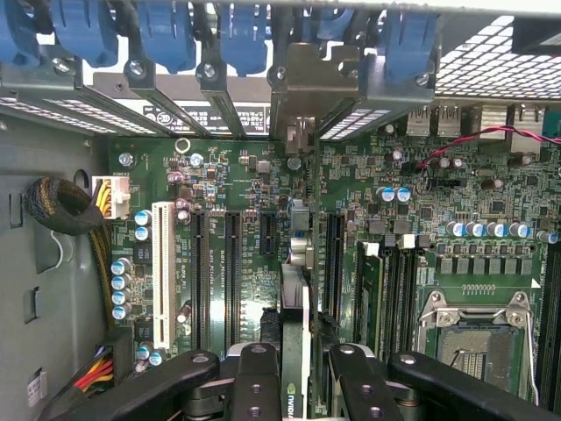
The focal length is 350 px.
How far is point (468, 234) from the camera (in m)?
0.21
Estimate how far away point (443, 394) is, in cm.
8.5
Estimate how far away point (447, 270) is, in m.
0.22
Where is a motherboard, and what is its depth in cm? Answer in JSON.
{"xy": [429, 267], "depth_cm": 21.7}
